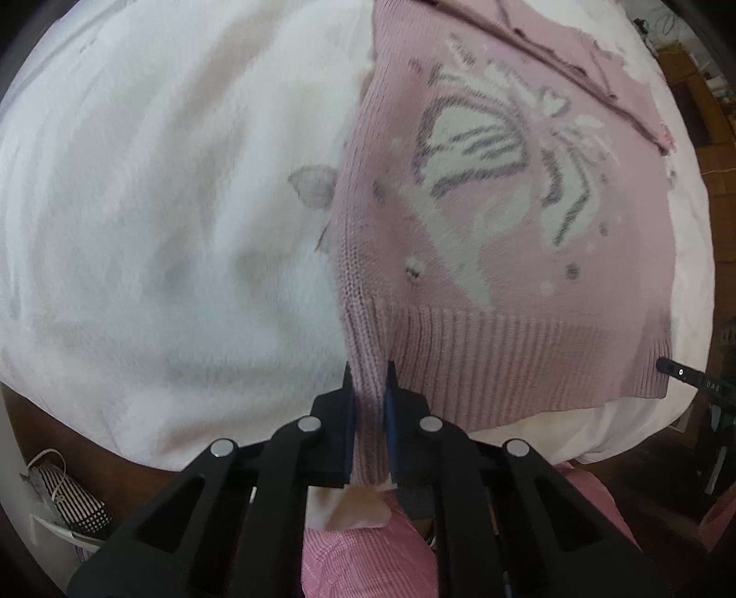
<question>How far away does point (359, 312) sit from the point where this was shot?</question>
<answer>The depth is 11.4 centimetres.</answer>
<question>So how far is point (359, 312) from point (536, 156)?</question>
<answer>~18.8 centimetres</answer>
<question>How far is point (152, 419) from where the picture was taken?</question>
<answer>About 13.2 centimetres from the camera.</answer>
